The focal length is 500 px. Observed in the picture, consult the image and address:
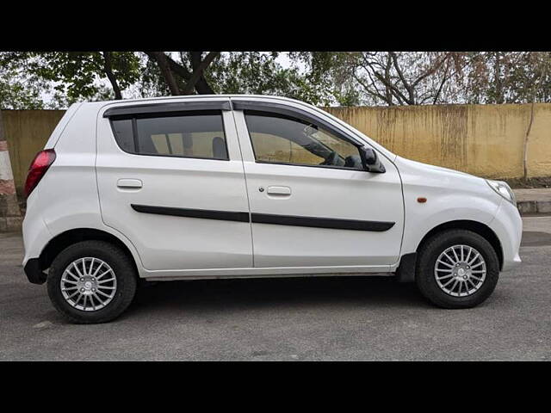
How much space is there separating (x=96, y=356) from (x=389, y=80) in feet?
66.0

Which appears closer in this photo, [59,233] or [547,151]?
[59,233]

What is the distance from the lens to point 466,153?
46.8 feet

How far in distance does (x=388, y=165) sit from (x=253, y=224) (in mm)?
1249

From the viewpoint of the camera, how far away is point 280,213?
4098 millimetres

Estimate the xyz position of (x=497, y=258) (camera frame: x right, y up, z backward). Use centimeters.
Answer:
(190, -45, -426)

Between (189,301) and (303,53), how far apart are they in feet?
35.1

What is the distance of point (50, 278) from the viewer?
404cm

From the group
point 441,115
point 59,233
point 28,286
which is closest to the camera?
point 59,233

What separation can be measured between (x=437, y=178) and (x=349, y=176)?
30.6 inches

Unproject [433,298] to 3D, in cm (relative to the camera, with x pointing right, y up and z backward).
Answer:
(135, -78, -425)

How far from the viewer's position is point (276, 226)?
4.12 metres

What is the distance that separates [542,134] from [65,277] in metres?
14.0

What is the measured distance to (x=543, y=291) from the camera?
15.7 ft

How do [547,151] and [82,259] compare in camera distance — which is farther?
[547,151]

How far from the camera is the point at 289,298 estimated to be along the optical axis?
4.72 meters

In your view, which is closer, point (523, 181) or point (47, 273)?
point (47, 273)

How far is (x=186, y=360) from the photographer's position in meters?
3.37

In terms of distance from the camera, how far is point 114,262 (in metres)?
4.07

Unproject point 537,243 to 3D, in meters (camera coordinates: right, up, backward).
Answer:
(3.73, -0.53, -7.10)

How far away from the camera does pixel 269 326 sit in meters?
3.99

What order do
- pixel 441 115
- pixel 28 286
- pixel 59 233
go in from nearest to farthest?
pixel 59 233 → pixel 28 286 → pixel 441 115

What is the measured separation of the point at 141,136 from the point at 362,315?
240 cm
